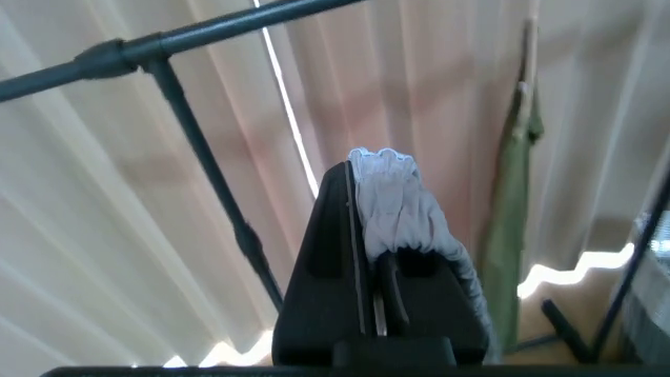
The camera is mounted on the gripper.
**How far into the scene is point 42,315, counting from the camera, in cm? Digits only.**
92.5

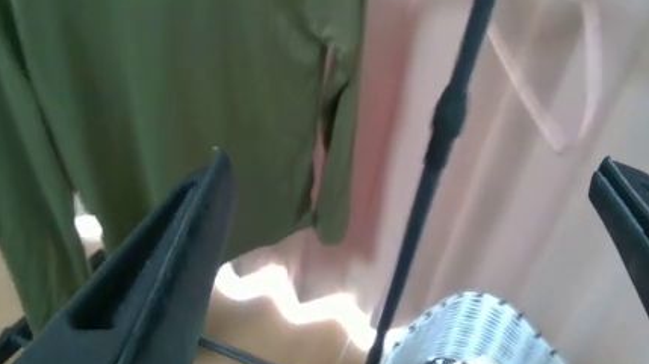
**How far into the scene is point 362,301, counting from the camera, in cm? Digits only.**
118.1

